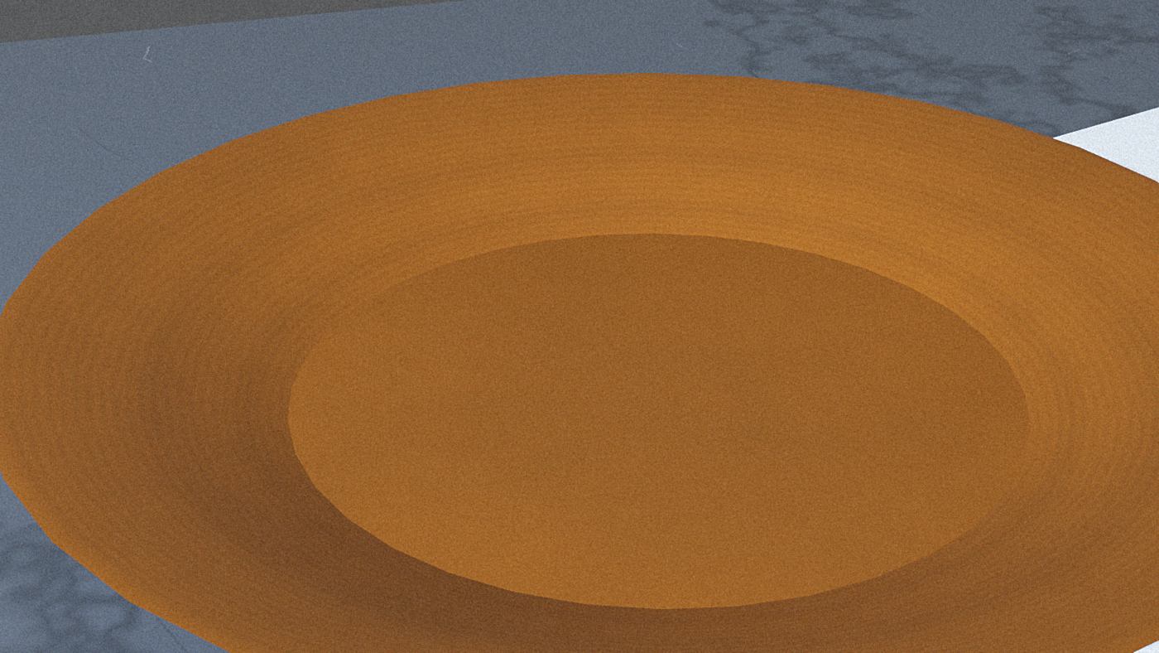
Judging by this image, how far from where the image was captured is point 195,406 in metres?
0.308

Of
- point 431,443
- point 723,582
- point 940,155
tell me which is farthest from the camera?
point 940,155

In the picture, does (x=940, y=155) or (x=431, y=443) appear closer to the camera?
(x=431, y=443)

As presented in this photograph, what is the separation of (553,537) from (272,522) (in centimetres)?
4.0

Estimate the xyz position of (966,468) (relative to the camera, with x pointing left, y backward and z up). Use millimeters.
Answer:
(-58, -302, -21)

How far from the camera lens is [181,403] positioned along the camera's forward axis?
307mm

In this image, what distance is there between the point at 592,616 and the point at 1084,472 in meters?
0.079

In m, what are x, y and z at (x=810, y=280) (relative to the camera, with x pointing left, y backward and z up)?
(-0.041, -0.358, 0.008)

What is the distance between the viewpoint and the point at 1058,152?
37.2cm

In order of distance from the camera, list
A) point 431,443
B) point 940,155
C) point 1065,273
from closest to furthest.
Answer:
point 431,443 → point 1065,273 → point 940,155

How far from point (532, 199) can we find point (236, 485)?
0.109m

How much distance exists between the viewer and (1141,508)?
27.8cm

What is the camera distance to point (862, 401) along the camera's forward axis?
32.0 cm

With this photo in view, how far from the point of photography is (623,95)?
40.0cm

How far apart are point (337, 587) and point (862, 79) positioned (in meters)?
0.234

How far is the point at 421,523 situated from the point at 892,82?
0.683ft

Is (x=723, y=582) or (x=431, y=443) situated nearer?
(x=723, y=582)

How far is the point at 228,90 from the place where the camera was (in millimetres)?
451

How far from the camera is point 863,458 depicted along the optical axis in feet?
1.000

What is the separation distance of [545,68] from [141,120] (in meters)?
0.093

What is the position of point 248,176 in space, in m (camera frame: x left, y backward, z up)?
(0.060, -0.368, 0.027)

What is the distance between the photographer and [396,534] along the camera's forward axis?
0.287 m

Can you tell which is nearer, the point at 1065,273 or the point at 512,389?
the point at 512,389
